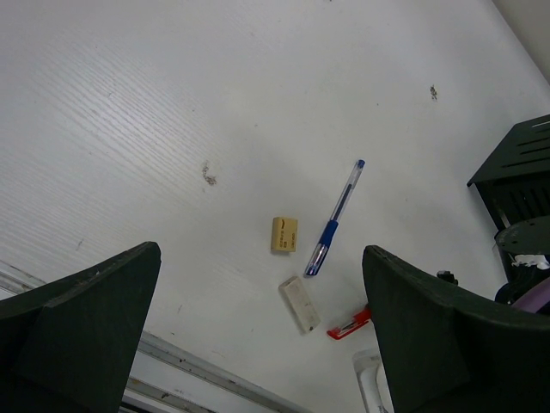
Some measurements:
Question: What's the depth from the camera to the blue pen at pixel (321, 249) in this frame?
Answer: 34.6 centimetres

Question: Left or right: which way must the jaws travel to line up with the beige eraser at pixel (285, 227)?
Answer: right

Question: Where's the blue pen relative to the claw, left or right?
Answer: right

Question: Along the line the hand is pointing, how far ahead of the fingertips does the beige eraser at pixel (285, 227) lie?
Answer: 11.1 centimetres

